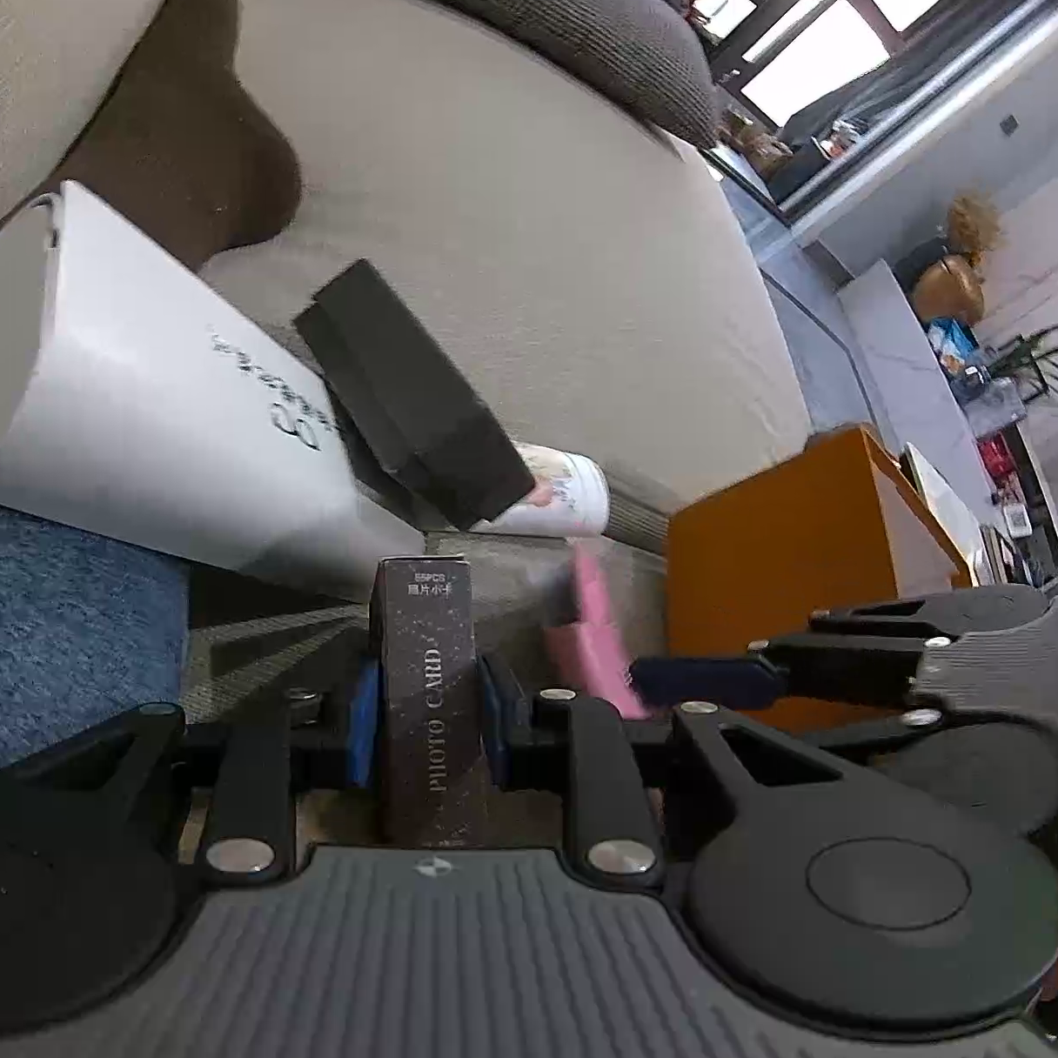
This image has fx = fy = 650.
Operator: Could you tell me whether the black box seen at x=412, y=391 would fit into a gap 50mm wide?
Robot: yes
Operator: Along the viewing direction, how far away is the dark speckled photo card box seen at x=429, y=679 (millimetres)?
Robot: 140mm
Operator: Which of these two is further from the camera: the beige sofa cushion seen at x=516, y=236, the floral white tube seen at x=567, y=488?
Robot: the beige sofa cushion
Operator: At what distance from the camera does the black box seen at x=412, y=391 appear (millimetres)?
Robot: 179mm
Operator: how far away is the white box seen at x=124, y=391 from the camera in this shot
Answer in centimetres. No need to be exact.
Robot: 10cm
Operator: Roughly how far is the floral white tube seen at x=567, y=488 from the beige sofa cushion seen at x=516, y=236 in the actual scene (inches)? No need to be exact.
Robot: 8in
